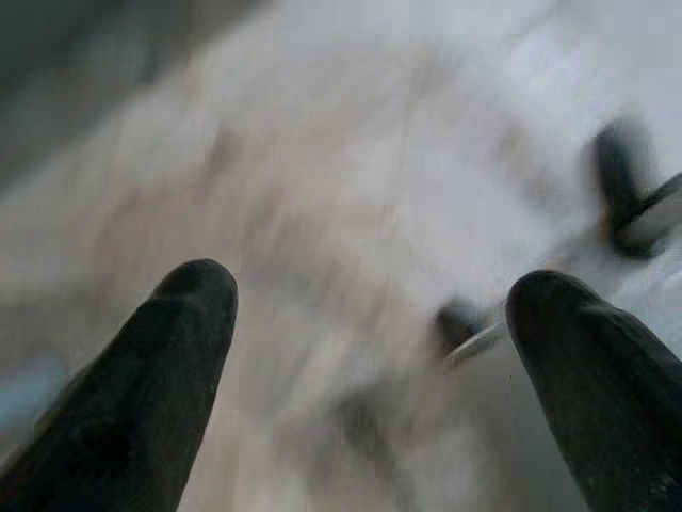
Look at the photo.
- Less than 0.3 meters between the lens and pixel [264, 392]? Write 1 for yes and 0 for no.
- 0
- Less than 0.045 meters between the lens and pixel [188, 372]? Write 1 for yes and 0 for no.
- 0
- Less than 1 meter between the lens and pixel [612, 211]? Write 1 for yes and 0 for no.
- 1
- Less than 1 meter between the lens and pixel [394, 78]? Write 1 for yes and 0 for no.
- 1
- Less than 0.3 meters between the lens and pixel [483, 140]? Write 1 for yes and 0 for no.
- 0
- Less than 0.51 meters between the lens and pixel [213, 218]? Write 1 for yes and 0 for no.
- 0
